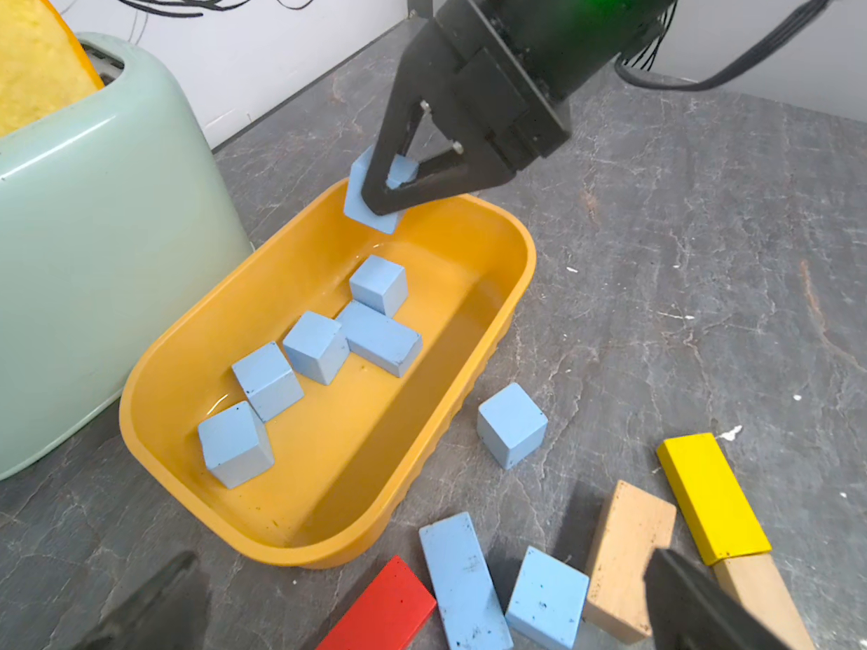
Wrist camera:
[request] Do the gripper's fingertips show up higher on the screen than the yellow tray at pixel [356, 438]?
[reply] No.
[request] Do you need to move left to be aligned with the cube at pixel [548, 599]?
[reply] No
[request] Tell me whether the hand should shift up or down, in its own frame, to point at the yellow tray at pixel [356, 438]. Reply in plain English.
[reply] In the gripper's frame, the vertical direction toward the yellow tray at pixel [356, 438] is down.
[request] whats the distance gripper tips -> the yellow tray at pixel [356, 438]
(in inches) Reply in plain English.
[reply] The gap between the jaw tips and the yellow tray is about 8.2 inches.
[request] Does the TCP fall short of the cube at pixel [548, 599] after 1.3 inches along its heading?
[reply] Yes
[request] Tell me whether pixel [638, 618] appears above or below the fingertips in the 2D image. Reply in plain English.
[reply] In the 2D image, pixel [638, 618] is below the fingertips.
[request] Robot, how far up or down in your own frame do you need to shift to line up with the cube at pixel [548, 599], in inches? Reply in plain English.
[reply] The end-effector-frame vertical offset from the gripper line to the cube at pixel [548, 599] comes out to 4.9 inches down.
